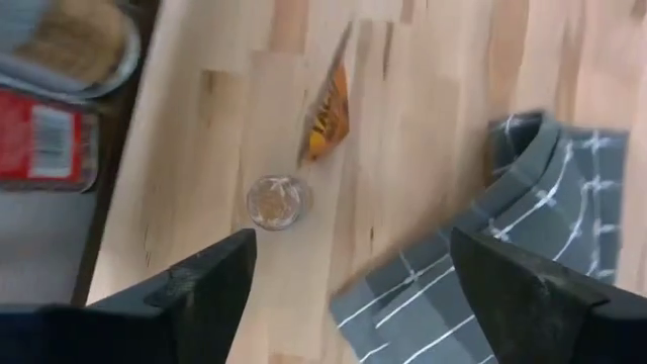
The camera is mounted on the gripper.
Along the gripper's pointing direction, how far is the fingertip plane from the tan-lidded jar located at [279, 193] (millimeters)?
106 mm or so.
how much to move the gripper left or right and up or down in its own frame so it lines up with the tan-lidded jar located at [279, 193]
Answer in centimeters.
Go 4.1 cm to the left and 2.5 cm down.
